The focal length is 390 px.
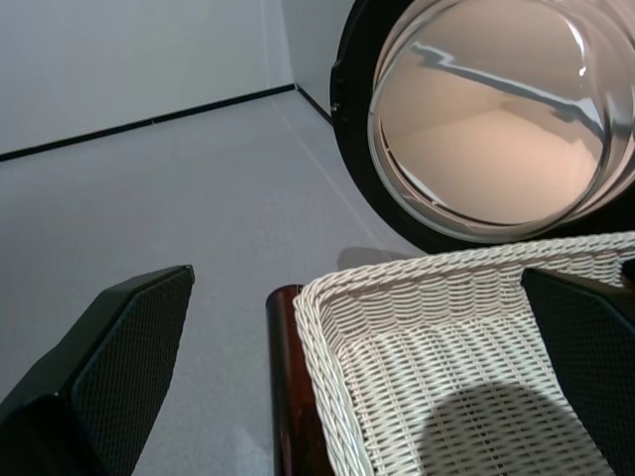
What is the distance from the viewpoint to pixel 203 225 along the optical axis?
106.4 cm

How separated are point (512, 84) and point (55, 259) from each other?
1095mm

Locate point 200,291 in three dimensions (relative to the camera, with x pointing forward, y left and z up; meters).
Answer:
(0.879, 0.254, -0.113)

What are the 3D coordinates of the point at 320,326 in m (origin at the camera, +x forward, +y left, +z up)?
(0.275, -0.005, -0.060)

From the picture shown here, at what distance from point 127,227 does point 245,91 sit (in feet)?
3.086

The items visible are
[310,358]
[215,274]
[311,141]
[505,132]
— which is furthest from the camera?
[311,141]

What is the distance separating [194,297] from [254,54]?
1.224 metres

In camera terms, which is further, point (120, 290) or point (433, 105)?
point (433, 105)

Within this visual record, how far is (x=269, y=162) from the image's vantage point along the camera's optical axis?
4.243ft

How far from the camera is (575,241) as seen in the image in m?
0.335

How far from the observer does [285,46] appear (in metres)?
1.690

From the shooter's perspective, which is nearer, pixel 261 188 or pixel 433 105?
pixel 433 105

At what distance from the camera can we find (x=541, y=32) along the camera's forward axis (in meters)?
0.332

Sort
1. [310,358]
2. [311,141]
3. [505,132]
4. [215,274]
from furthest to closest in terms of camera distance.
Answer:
[311,141]
[215,274]
[505,132]
[310,358]

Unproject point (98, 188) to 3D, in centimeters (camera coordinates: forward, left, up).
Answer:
(126.5, 70.0, 17.0)

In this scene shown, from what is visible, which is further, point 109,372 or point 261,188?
point 261,188

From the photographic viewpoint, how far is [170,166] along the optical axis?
1.341 metres

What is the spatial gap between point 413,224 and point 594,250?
0.213 metres

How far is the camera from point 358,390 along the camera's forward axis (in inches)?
11.73

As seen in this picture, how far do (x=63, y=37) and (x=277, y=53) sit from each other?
2.627ft

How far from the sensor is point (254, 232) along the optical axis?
3.345 ft

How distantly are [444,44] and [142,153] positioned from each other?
1.308 meters

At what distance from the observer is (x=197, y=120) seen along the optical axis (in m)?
1.643
